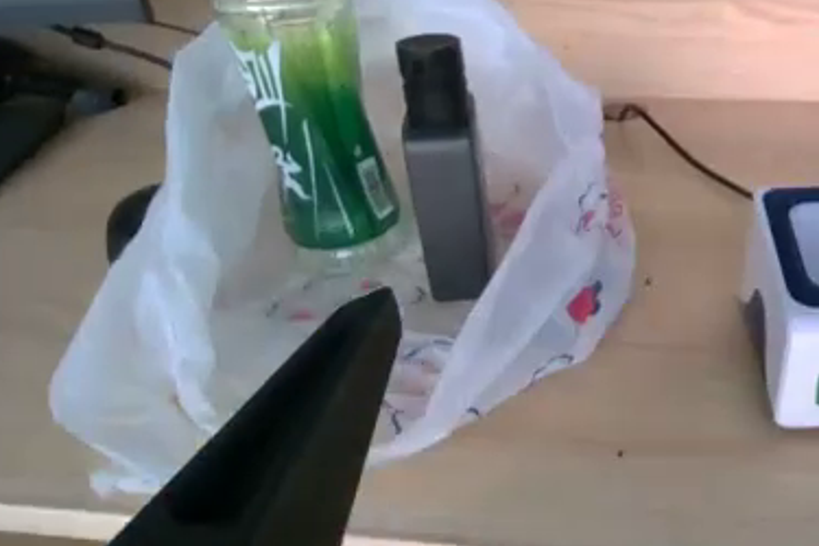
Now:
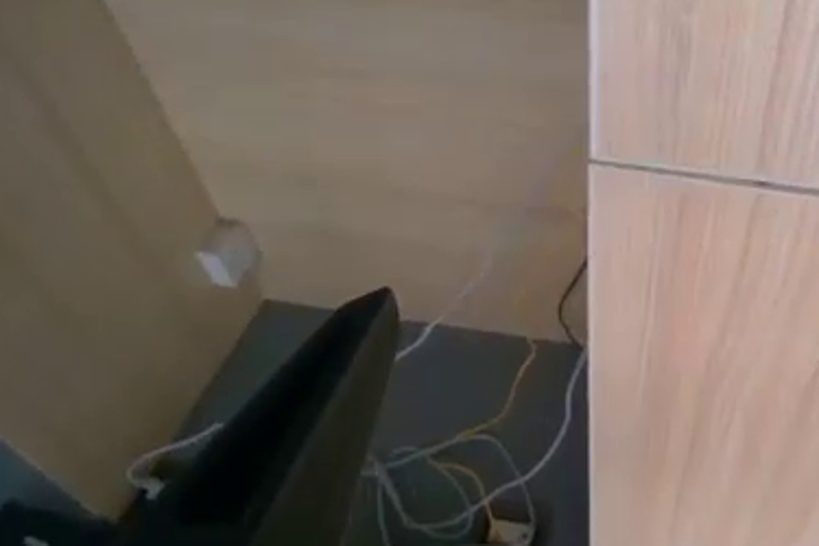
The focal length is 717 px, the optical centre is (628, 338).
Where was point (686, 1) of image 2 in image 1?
out of view
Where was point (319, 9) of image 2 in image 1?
hidden
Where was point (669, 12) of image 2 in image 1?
out of view
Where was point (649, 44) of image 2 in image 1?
out of view
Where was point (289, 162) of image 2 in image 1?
hidden
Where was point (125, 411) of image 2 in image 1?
out of view
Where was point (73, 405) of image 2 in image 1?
out of view
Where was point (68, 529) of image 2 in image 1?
out of view
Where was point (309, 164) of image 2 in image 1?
hidden
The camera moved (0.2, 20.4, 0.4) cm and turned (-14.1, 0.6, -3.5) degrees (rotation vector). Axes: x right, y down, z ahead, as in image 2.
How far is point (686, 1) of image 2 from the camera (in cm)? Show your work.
In image 1: out of view, so can't triangulate
Estimated depth ≈ 32.3 cm
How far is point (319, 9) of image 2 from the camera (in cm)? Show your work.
In image 1: hidden, so can't triangulate
Estimated depth ≈ 88.5 cm
